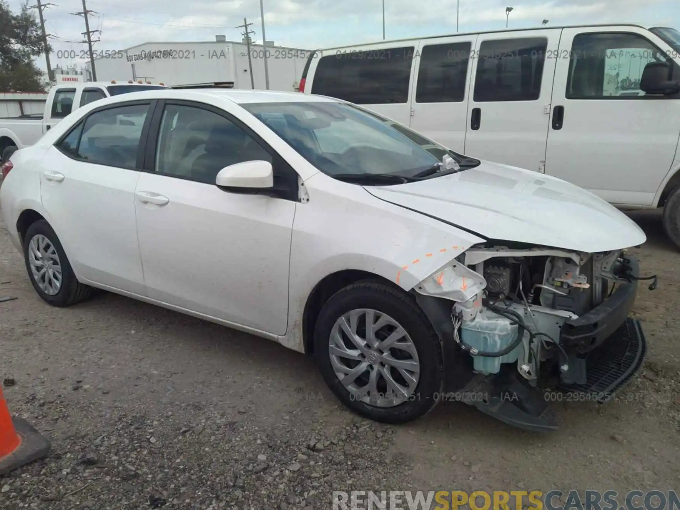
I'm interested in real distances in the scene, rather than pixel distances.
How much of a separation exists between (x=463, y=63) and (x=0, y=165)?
14.9 m

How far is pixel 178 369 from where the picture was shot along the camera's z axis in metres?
3.56

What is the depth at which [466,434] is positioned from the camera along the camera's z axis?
284 cm

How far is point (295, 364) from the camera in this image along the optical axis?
361 centimetres

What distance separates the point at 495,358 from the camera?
8.54ft

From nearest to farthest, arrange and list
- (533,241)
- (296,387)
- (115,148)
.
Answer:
(533,241) < (296,387) < (115,148)

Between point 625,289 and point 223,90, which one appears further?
point 223,90

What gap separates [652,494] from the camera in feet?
7.84

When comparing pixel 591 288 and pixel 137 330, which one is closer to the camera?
pixel 591 288

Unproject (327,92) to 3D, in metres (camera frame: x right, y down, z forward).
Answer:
(-0.15, -2.01, 6.99)

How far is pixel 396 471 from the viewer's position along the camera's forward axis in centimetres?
256

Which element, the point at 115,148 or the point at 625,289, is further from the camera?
the point at 115,148

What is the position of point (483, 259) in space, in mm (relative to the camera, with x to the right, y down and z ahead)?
(668, 20, 2624)

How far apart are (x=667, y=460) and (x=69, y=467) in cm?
276

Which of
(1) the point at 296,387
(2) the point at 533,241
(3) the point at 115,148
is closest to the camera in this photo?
(2) the point at 533,241

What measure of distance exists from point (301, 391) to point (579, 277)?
1635 millimetres

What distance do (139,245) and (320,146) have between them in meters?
1.36

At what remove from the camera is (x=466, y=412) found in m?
3.02

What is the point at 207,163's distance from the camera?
3.40m

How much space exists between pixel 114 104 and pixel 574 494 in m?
3.76

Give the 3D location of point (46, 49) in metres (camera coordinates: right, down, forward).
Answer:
(-22.29, -15.66, 43.00)

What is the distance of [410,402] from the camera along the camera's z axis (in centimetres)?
276

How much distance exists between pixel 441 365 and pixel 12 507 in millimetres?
1945
